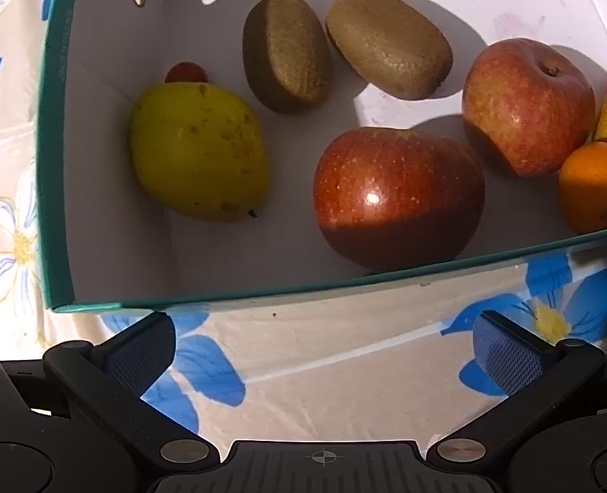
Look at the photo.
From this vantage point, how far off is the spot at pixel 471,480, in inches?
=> ~2 inches.
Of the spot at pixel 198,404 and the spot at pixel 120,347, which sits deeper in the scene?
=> The spot at pixel 198,404.
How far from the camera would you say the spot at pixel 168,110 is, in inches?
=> ~7 inches.
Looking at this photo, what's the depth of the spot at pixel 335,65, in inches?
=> ~9 inches.
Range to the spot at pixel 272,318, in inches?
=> ~9 inches.
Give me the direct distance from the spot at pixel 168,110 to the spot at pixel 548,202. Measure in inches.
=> ~7 inches.
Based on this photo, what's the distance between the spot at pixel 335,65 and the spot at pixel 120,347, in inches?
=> ~8 inches.
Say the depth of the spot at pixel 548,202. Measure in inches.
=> ~8 inches.
